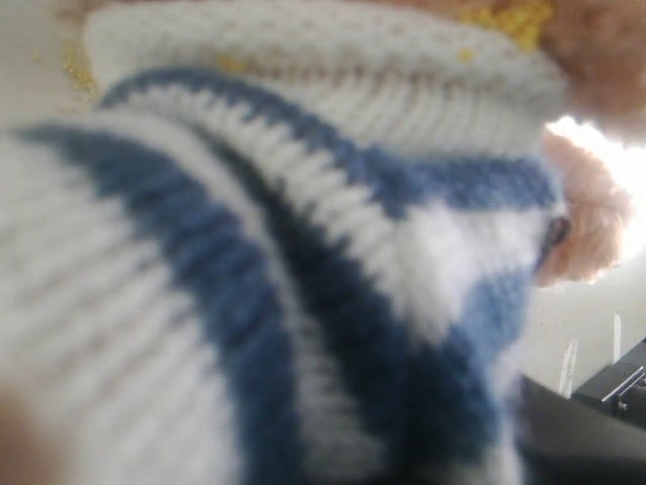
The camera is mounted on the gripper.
**What's the spatial distance between the spot at column 18, row 20 and the spot at column 638, row 299 (mm)? Format: JSON**
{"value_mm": 645}

**Estimate the camera's range to the spot at column 593, row 322. Give it in mm. Format: JSON**
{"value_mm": 495}

**Could you estimate how far the spot at column 638, row 299 is from the camera (mm)? Format: JSON**
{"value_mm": 581}

**How far does the camera sit from the spot at column 36, row 102 (mm)? Format: JSON**
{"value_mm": 169}

